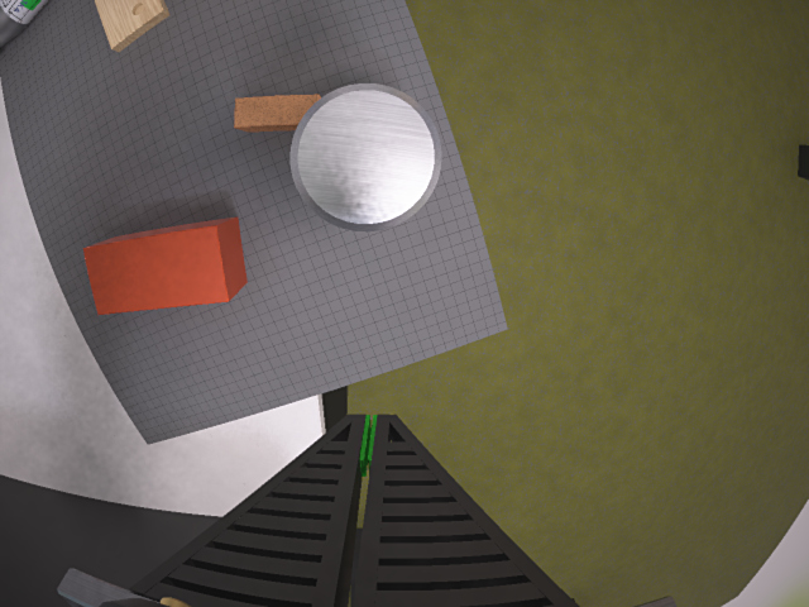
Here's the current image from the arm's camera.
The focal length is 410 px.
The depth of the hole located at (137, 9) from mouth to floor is 0.5 centimetres.
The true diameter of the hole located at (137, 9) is 1.1 centimetres.
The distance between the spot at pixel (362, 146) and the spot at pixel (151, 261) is 17.2 centimetres.
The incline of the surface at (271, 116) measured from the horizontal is 0 degrees.
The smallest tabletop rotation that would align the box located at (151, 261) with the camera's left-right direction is 3 degrees.
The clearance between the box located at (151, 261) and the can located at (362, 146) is 6.8 centimetres.
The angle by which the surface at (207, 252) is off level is 0 degrees.
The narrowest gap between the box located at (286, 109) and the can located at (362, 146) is 0.6 centimetres.
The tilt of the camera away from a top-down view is 19 degrees.
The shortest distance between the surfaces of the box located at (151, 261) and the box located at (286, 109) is 6.3 centimetres.
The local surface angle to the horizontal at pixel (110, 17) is 0 degrees.
